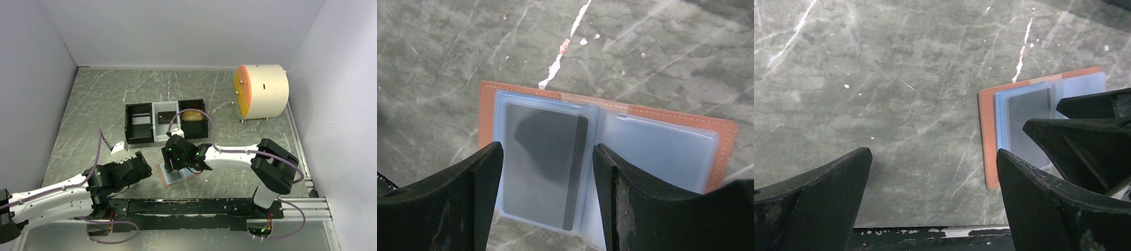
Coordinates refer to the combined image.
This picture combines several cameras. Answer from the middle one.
Tell me the distance from the viewpoint to the dark grey card at x=539, y=176.
6.9 inches.
Which direction and how far sideways to align the fingertips with the dark grey card at x=539, y=176?
Left 0.3 inches.
